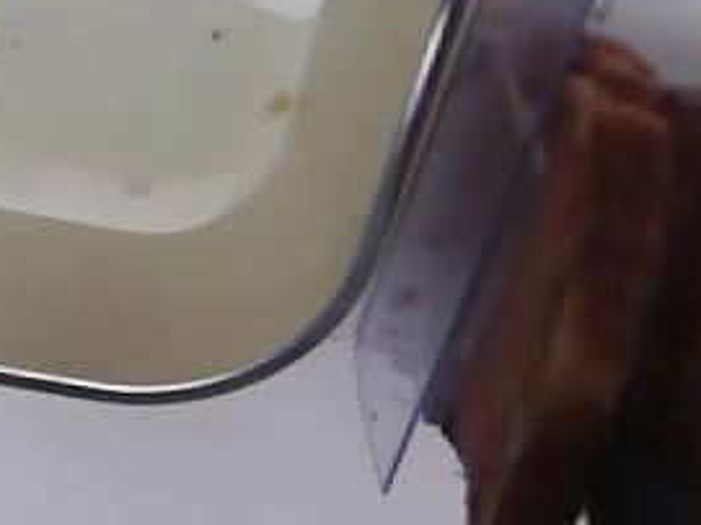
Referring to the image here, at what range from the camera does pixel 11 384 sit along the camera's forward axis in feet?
0.528

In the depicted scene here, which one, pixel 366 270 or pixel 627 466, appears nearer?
pixel 627 466

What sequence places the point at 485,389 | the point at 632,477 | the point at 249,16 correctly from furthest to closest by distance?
the point at 249,16 → the point at 485,389 → the point at 632,477

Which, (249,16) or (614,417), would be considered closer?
(614,417)

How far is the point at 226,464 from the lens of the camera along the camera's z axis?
0.682 ft

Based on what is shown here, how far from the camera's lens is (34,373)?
0.161 m

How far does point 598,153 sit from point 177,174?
6.9 cm

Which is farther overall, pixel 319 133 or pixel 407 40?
pixel 319 133

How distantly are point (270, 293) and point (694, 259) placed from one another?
6.2cm

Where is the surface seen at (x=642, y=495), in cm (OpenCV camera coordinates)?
(2.4, 1.9, 11.0)

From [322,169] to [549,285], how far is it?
0.053 metres

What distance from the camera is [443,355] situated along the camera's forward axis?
156 millimetres

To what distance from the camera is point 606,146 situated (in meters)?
0.123

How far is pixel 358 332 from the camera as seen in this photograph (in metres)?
0.194

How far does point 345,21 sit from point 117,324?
5.0 cm

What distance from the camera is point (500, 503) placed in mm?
127

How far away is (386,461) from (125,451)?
42 millimetres

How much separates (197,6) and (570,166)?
5.8cm

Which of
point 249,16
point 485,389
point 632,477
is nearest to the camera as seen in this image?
point 632,477

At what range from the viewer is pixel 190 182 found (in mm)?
174

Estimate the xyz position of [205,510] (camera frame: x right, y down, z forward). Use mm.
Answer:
(-24, 42, 214)

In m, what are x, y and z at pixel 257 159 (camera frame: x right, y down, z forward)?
(-0.013, -0.014, 0.172)

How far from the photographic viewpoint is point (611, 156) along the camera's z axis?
12.3 cm
